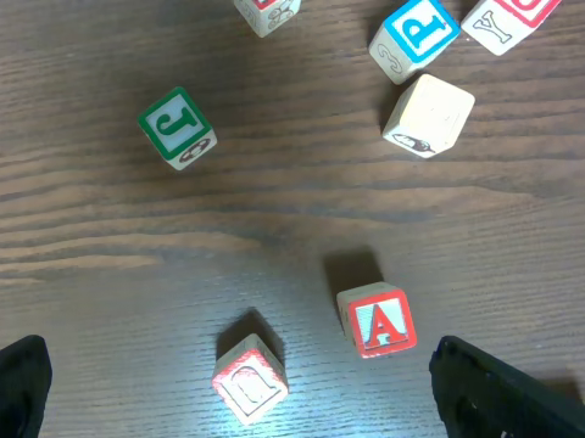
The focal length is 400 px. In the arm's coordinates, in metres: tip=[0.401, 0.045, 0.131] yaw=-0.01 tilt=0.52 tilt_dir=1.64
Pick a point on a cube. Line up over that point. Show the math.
Cube: at (378, 323)
Spot straight below the gripper: (244, 293)
Error right in the image ~ 0.068 m
Error up in the image ~ -0.011 m
Image right, in the arm's axes = (cos(yaw), sin(yaw)) = (cos(-0.01), sin(-0.01)) = (1.000, -0.010)
Image up, in the arm's axes = (-sin(yaw), cos(yaw)) = (0.010, 1.000)
Move = error right * image right + error up * image up = 0.068 * (1.000, -0.010) + (-0.011) * (0.010, 1.000) = (0.068, -0.012) m
Goal = tip + move = (0.401, 0.045) + (0.068, -0.012) = (0.469, 0.033) m
Length of the move = sqrt(0.068**2 + (-0.012)**2) = 0.069 m
Lined up before the move (within 0.02 m)? 0.069 >= 0.02, so no
